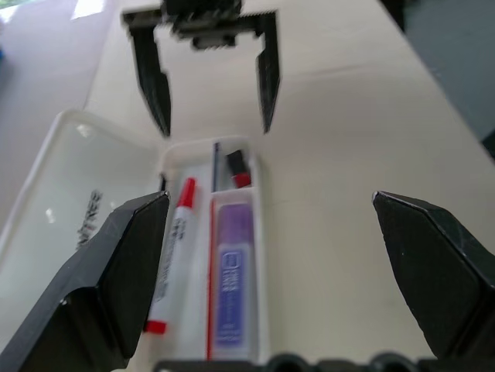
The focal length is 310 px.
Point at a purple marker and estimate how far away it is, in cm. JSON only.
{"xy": [234, 298], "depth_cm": 20.9}
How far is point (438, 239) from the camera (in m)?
0.07
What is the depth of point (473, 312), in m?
0.06
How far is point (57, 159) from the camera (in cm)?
22.3
